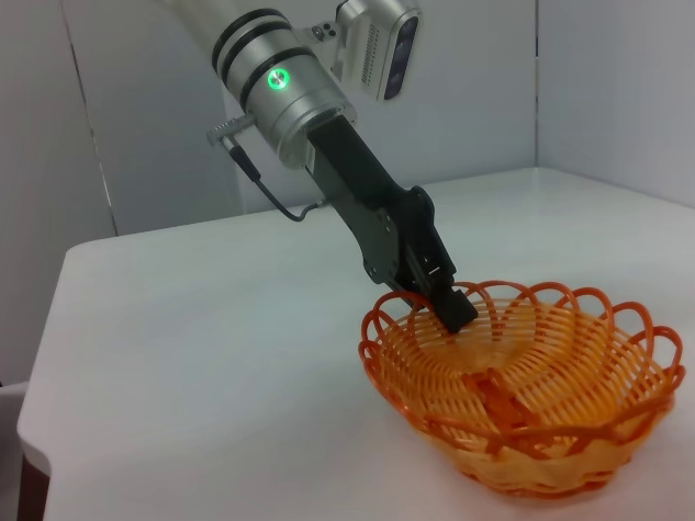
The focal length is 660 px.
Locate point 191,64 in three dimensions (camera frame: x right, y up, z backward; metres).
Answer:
(-0.236, 0.298, -1.017)

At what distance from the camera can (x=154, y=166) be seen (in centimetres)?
105.3

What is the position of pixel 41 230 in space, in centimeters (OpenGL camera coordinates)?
(-47.7, 4.6, -105.1)

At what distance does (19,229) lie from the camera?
3.422 ft

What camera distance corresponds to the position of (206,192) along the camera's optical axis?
3.566 ft

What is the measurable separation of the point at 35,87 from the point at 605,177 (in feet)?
2.616

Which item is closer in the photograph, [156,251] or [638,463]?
[638,463]

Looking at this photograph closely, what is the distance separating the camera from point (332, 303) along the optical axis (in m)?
0.508

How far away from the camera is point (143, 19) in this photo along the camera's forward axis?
0.984m

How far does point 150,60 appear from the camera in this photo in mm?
1003

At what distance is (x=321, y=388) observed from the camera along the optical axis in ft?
1.270

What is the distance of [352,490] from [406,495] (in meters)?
0.024

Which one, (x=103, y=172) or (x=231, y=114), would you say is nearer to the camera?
(x=231, y=114)

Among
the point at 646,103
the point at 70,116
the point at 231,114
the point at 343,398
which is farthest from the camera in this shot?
the point at 70,116

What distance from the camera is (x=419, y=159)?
0.842m

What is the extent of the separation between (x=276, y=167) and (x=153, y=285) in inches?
10.46

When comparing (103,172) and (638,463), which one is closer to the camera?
(638,463)

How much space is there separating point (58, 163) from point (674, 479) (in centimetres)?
97.0

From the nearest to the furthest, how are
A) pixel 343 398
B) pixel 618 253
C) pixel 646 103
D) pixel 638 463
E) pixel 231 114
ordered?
pixel 638 463 < pixel 343 398 < pixel 618 253 < pixel 646 103 < pixel 231 114

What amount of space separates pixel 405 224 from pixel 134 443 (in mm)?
184

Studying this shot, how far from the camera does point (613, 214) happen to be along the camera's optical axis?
65.0 centimetres

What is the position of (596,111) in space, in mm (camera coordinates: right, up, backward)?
(281, 169, -755)

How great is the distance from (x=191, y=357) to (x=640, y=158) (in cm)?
51.4
